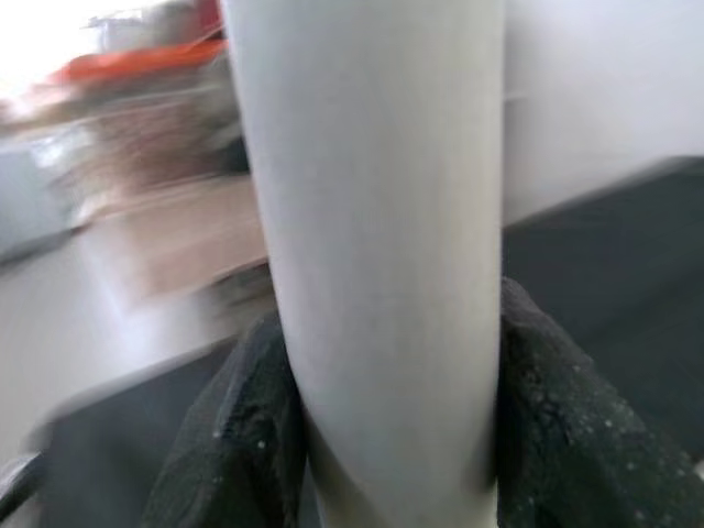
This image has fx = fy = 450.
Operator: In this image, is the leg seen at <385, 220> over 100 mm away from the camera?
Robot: No.
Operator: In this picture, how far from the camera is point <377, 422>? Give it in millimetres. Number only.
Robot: 62
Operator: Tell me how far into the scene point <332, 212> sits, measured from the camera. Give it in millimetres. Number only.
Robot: 55
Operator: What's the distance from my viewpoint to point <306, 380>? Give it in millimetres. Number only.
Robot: 65
